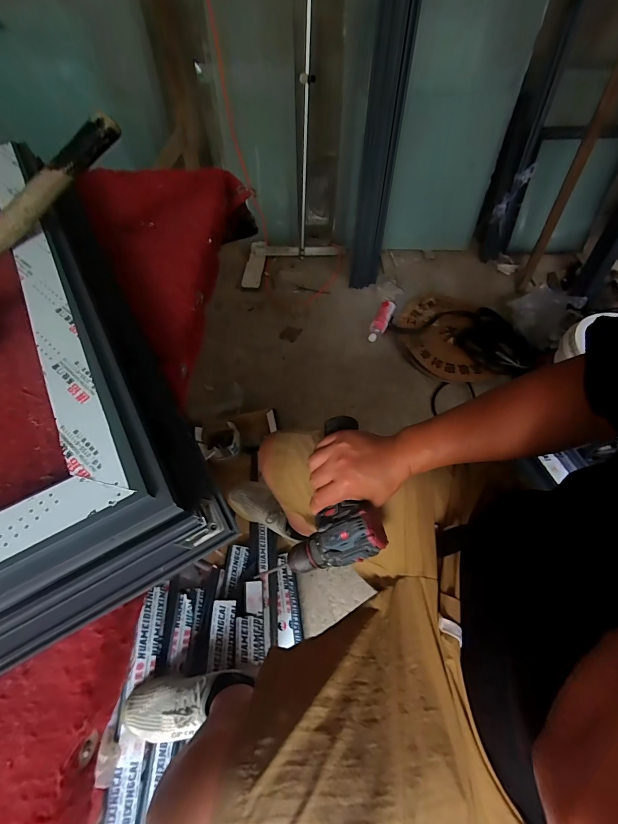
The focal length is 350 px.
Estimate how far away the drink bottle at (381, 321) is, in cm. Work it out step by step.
Edges: (391, 301), (371, 342)
Physical span: about 19.1 cm
Apparent span = sqrt((391 - 371)^2 + (342 - 301)^2) = 46 px
Depth = focal length * physical span / apparent span = 350 * 19.1 / 46 = 145.3 cm
